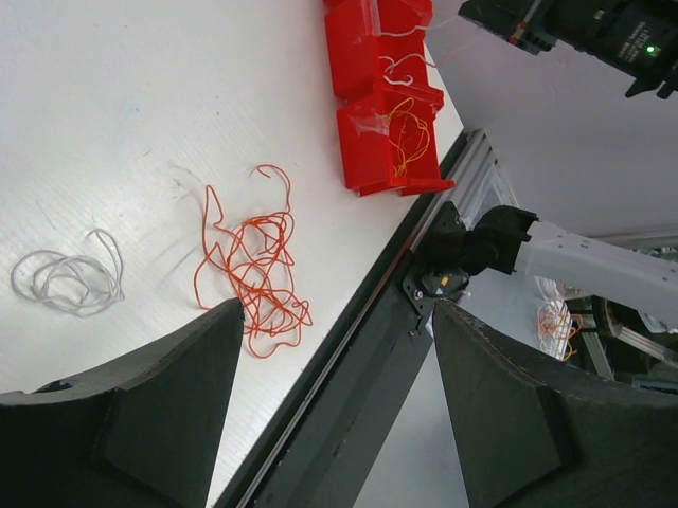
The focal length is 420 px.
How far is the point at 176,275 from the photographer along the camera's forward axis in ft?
1.20

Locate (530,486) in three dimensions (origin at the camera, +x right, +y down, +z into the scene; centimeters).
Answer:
(3.4, 4.1, 7.4)

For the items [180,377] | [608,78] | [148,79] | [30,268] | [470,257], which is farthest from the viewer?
[608,78]

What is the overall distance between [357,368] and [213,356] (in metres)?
0.41

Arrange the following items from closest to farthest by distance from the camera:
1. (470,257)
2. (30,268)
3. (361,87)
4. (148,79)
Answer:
(30,268) → (148,79) → (361,87) → (470,257)

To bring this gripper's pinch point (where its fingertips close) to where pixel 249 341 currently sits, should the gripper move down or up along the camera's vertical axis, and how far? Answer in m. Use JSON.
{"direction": "down", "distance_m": 0.062}

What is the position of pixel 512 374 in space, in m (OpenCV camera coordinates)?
(0.034, 0.022, 0.082)

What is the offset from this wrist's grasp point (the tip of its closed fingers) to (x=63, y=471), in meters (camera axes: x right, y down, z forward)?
(-0.038, 0.013, -0.092)

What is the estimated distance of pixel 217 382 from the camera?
0.393 ft

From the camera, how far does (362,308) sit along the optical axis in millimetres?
532

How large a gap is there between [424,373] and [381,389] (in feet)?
0.31

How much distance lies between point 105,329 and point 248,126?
0.24 meters

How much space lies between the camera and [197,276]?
37.9cm

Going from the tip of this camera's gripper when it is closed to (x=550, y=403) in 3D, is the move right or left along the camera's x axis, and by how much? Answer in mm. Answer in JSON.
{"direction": "right", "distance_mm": 35}

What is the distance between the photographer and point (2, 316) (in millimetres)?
280

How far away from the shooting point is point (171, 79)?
14.78 inches

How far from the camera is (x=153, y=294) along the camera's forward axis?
351 millimetres

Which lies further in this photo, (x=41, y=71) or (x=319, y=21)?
(x=319, y=21)

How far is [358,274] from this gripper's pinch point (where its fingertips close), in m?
0.38

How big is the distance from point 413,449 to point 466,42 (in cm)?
65.4

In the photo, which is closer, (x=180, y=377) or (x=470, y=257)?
(x=180, y=377)

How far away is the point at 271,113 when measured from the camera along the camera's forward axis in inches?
17.77

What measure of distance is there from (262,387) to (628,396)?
392 millimetres

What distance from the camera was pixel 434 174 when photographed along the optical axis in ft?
1.95

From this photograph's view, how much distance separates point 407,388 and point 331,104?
39.0 centimetres

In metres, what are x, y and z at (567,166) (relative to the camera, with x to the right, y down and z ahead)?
(0.418, -0.175, 0.765)
